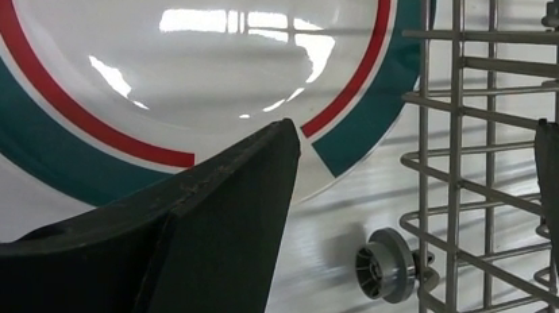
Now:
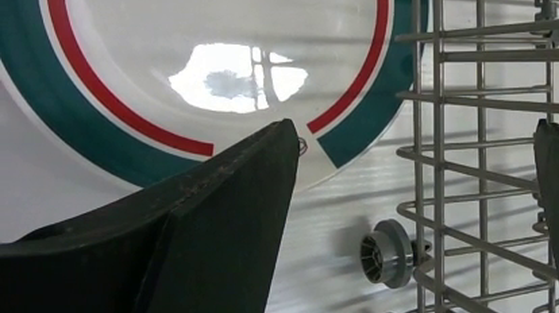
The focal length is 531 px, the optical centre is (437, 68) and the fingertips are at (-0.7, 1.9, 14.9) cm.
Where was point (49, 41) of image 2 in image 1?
out of view
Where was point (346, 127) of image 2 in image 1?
[343, 130]
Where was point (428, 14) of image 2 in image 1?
[436, 4]
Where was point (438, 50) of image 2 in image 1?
[457, 54]
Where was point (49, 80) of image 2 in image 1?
out of view
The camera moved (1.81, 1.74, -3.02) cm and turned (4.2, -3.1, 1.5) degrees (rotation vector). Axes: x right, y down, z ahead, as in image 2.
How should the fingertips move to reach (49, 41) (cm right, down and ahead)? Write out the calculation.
In image 1: out of view, so can't triangulate
Depth by eye ≈ 20.9 cm
Right of the camera ≈ -15.5 cm
Down from the camera ≈ -1.1 cm
Offset = (right, down, depth) - fingertips = (-15.5, -1.1, 20.9) - (-0.7, 1.9, 14.9) = (-14.8, -3.0, 6.0) cm
Would the fingertips close on that exact spot? no
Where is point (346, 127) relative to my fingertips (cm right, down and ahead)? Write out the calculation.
In image 1: (343, 130)
Lens distortion: small
With the camera's turn undone = (343, 130) rotated by (-4.2, 3.1, -1.5) degrees = (374, 171)
Shift in y = 171 - 127 = 44 px
Pixels from centre = 171 - 68 = 103 px
Depth = (focal length * move down - pixels from centre * move ahead) / shift = (531 * 1.74 - 103 * (-3.02)) / 44 = (923.94 - (-311.06)) / 44 = 1235 / 44 = 28.1 cm
Right of the camera = (x - centre x) * depth / focal length = (346 - 437) * 28.1 / 531 = -4.8 cm
Down from the camera = (y - centre y) * depth / focal length = (127 - 68) * 28.1 / 531 = 3.1 cm
Offset = (right, down, depth) - fingertips = (-4.8, 3.1, 28.1) - (-0.7, 1.9, 14.9) = (-4.1, 1.2, 13.2) cm
Would the fingertips close on that exact spot? no
